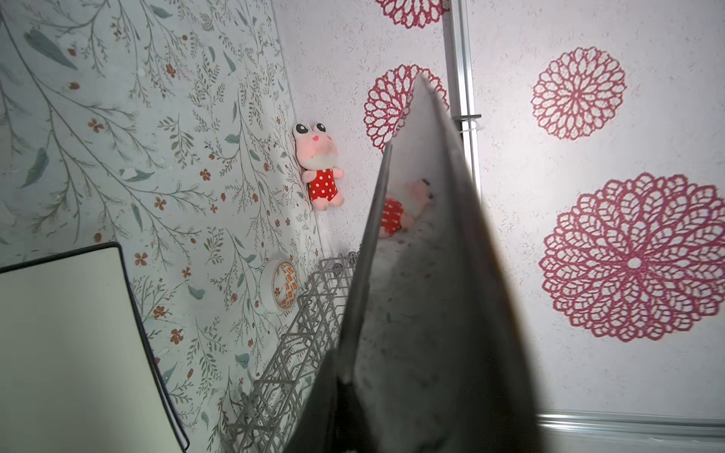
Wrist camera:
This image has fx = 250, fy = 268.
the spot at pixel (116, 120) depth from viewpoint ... 0.262 m
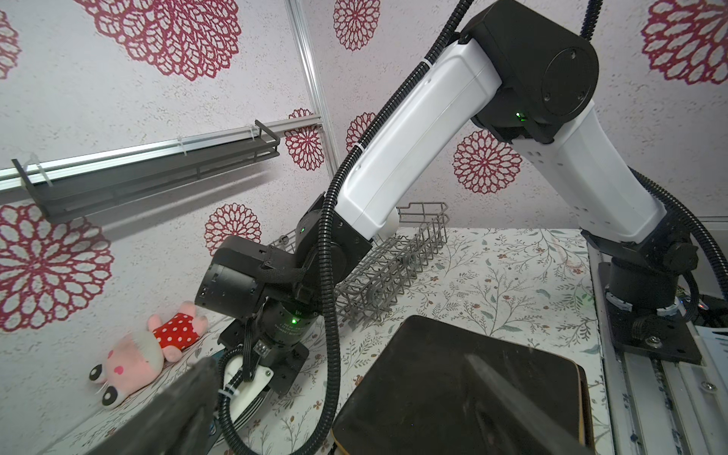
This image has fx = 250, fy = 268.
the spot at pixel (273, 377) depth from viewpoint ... 0.303 m
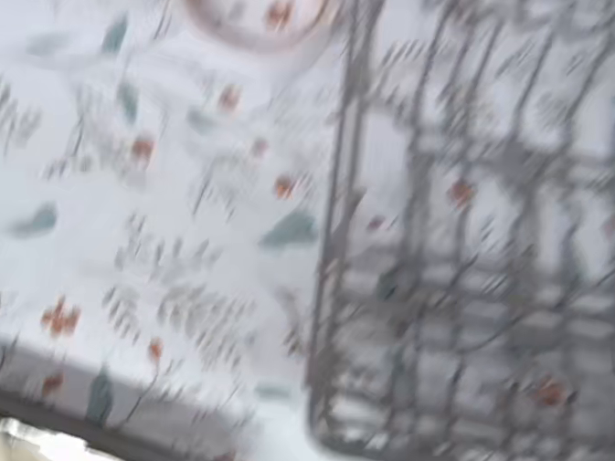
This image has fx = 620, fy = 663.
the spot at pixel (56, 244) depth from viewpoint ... 0.304 m
